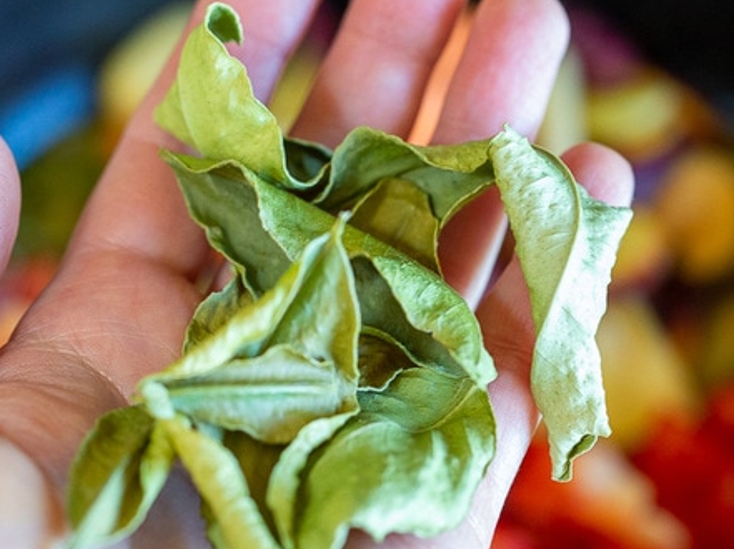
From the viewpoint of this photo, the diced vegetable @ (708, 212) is 36 centimetres away.
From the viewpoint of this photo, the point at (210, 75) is 26 centimetres away.
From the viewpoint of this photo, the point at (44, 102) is 37 centimetres away.
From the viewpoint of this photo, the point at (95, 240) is 28 centimetres away.
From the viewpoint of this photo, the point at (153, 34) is 37 centimetres away.
